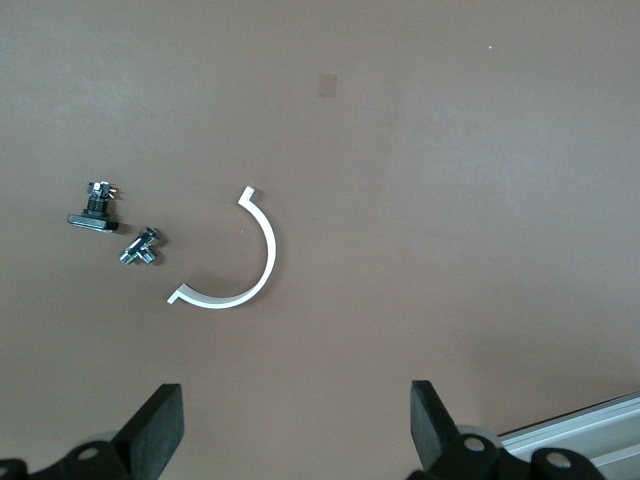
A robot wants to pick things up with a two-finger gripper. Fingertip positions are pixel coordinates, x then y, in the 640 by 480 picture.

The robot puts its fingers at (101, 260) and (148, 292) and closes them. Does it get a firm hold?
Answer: No

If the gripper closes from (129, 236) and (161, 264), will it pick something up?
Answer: Yes

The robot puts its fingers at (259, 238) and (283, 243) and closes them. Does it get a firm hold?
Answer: No

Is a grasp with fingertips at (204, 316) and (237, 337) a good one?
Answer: No

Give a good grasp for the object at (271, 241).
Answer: [[254, 274], [271, 286]]

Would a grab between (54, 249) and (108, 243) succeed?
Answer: No

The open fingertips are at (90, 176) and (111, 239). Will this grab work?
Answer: Yes

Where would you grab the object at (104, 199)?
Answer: [[94, 174], [106, 239]]

